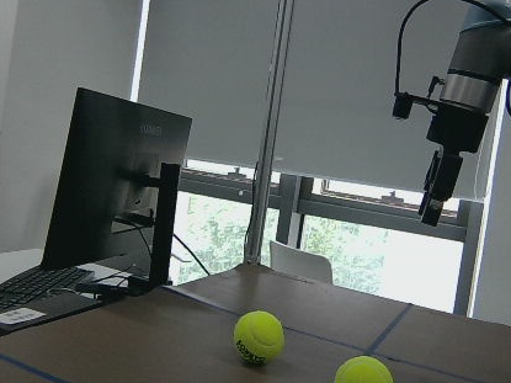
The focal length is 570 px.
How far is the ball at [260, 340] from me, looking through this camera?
75.1 centimeters

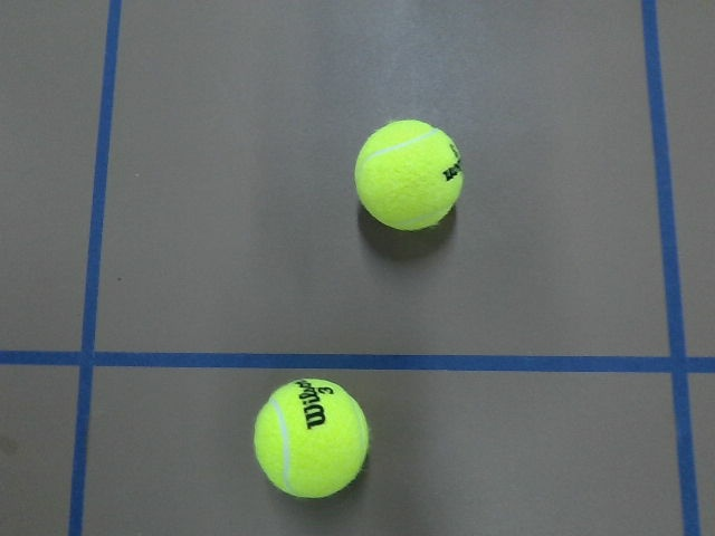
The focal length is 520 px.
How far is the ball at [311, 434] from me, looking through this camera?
28.8 centimeters

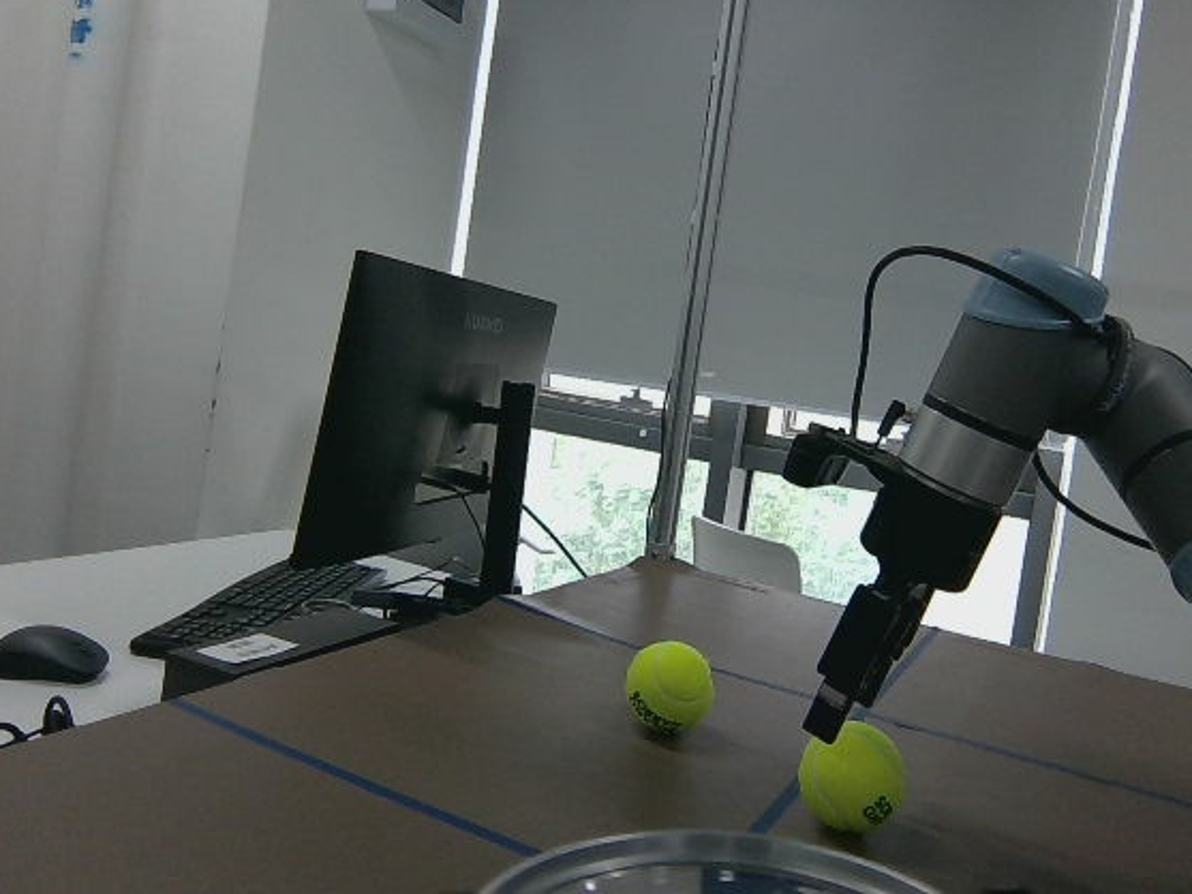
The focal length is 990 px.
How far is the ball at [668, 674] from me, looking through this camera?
75.3 centimeters

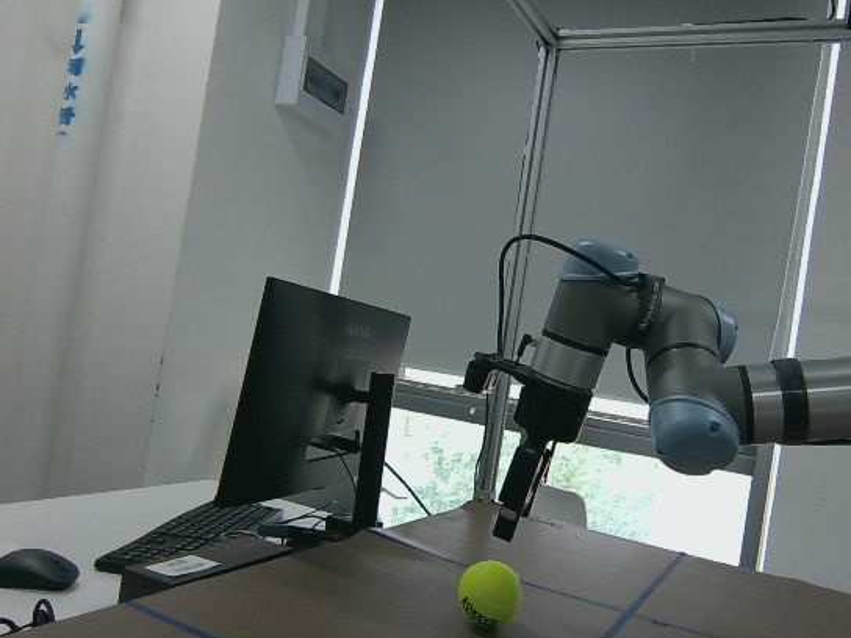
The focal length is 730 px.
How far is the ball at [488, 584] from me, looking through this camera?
76.4 centimeters

